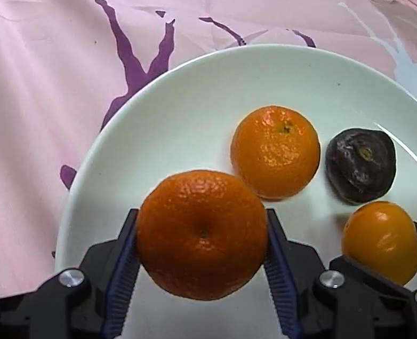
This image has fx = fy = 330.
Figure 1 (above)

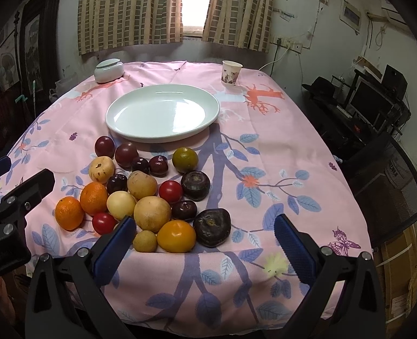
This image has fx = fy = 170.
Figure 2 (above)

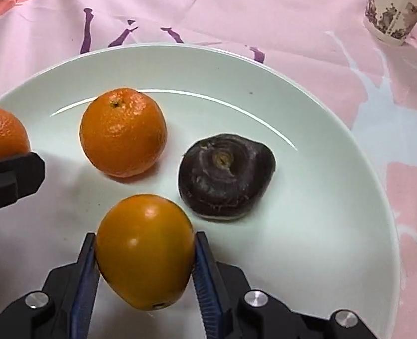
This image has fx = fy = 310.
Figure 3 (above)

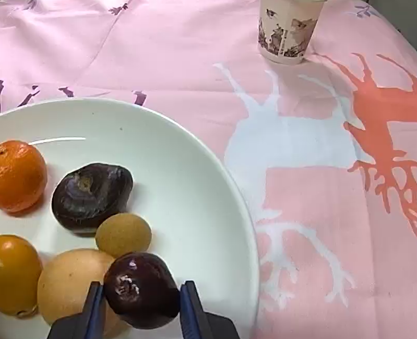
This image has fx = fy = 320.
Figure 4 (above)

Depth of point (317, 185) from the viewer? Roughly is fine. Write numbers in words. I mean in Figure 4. twenty-one centimetres
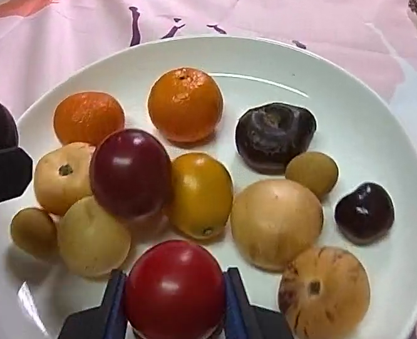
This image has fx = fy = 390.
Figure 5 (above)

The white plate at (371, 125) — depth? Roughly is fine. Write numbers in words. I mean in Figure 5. twenty-two centimetres
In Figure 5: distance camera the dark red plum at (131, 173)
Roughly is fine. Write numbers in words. sixteen centimetres
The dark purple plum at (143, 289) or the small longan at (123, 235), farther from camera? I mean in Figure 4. the small longan
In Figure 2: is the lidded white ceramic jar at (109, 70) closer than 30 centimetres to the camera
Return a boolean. false
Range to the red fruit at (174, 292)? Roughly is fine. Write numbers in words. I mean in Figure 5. ten centimetres
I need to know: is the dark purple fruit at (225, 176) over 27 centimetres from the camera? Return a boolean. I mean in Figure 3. false
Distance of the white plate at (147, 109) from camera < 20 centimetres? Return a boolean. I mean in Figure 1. true
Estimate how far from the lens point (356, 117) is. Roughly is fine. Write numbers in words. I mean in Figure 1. twenty centimetres
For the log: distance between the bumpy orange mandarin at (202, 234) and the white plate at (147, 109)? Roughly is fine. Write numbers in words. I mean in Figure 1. nine centimetres
